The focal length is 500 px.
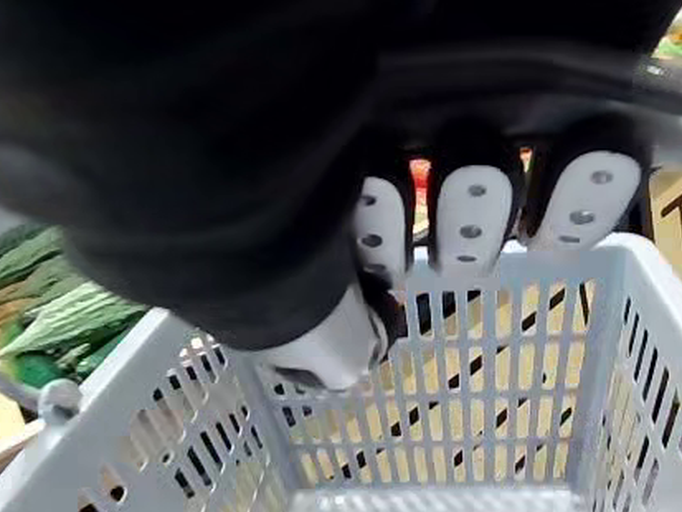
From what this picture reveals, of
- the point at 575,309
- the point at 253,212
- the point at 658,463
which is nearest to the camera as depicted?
the point at 253,212

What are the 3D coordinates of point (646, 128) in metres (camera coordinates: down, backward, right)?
(-0.019, -0.072, 0.045)

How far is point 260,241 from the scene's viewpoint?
0.067 metres

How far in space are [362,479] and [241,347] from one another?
0.332 meters

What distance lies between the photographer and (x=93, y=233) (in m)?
0.063

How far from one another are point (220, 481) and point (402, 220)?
0.249 m

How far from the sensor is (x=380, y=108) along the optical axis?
0.080 m

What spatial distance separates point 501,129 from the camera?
0.080 metres

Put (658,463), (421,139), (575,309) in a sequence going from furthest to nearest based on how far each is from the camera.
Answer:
(575,309) > (658,463) > (421,139)

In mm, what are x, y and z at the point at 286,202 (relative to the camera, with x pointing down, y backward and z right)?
(-7, -64, -7)

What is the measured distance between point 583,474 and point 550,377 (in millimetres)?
70

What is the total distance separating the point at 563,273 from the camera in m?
0.268

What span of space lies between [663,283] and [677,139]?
167 millimetres

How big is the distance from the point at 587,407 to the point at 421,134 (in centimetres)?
29.0

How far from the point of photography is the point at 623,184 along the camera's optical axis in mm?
77

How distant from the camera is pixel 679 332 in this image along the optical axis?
0.179 m

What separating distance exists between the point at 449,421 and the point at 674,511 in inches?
6.70

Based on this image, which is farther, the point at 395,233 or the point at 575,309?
the point at 575,309

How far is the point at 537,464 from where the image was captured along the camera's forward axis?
0.358 metres

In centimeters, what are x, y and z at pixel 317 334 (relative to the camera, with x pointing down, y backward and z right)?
(1.4, -8.9, -0.4)

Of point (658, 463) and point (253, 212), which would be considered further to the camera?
point (658, 463)

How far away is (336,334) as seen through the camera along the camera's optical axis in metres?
0.092
